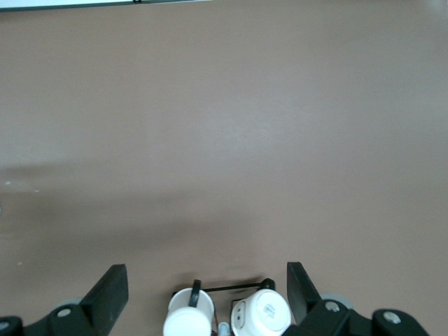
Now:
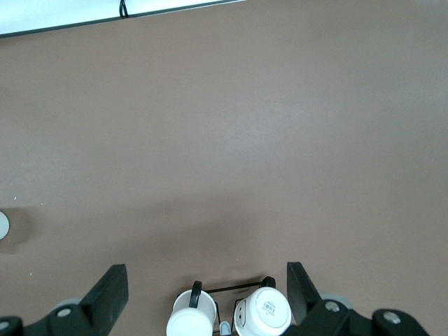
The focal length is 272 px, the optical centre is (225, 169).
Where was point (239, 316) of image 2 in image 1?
[238, 317]
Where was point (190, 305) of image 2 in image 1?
[189, 304]
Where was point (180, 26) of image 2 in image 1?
[195, 17]
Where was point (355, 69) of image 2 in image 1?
[368, 76]
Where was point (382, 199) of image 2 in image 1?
[384, 207]
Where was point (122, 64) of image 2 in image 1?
[131, 51]
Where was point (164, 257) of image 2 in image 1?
[162, 253]
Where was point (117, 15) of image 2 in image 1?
[130, 0]
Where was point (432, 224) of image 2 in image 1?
[430, 234]
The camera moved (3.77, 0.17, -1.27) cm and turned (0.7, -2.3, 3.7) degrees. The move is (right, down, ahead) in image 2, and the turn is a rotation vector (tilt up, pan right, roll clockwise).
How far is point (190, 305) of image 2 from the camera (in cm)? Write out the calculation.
Same point in image 1: (189, 304)
Lens distortion: small
Without the rotation = (189, 304) rotated by (-0.7, 2.3, -3.7) degrees = (209, 309)
Disparity in x = 209 - 190 = 19 px
Pixels from centre = 209 - 225 = -16 px
Depth = (focal length * move right - pixels from centre * move ahead) / disparity = (272 * 3.77 - (-16) * (-1.27)) / 19 = (1025.44 - 20.32) / 19 = 1005.12 / 19 = 52.9 cm
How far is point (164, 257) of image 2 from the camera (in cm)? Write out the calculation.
Same point in image 1: (162, 253)
Lens distortion: small
Without the rotation = (162, 253) rotated by (-0.7, 2.3, -3.7) degrees = (179, 259)
Disparity in x = 179 - 164 = 15 px
Pixels from centre = 179 - 225 = -46 px
Depth = (focal length * move right - pixels from centre * move ahead) / disparity = (272 * 3.77 - (-46) * (-1.27)) / 15 = (1025.44 - 58.42) / 15 = 967.02 / 15 = 64.5 cm
